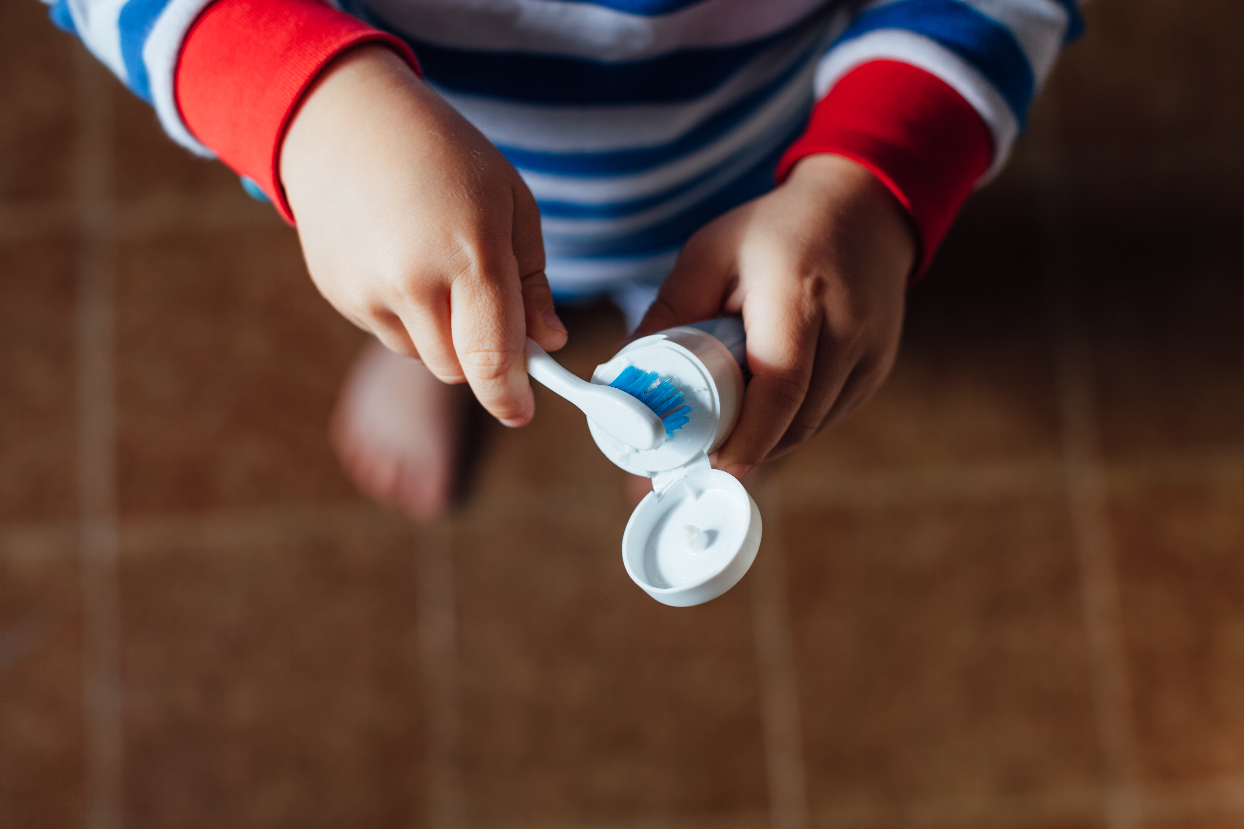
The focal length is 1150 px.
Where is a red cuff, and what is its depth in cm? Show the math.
Location: (902, 141)
Edge pixels: (830, 91), (972, 188)
Apparent size = √((972 − 830)² + (188 − 91)²) = 172 px
Physical size ≈ 4.5 cm
Depth = focal length × physical size / apparent size = 1150 × 4.5 / 172 = 30.1 cm
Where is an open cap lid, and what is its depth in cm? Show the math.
Location: (692, 535)
Edge pixels: (651, 595), (732, 475)
Apparent size = √((732 − 651)² + (595 − 475)²) = 145 px
Physical size ≈ 3.3 cm
Depth = focal length × physical size / apparent size = 1150 × 3.3 / 145 = 26.2 cm
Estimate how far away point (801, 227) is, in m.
0.285
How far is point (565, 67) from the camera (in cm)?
32.2
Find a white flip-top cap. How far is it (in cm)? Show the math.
Location: (683, 477)
Edge pixels: (678, 328), (691, 604)
Apparent size = √((691 − 678)² + (604 − 328)²) = 276 px
Physical size ≈ 6.2 cm
Depth = focal length × physical size / apparent size = 1150 × 6.2 / 276 = 25.8 cm
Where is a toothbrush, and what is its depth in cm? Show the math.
Location: (607, 401)
Edge pixels: (527, 363), (672, 430)
Apparent size = √((672 − 527)² + (430 − 363)²) = 160 px
Physical size ≈ 3.5 cm
Depth = focal length × physical size / apparent size = 1150 × 3.5 / 160 = 25.2 cm
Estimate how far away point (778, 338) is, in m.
0.271
